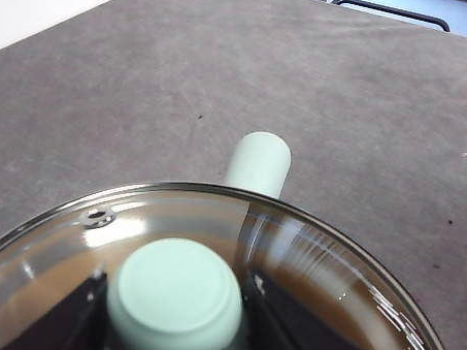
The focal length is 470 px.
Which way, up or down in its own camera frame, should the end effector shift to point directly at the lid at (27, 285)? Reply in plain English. Shift down, then it points at the lid at (27, 285).
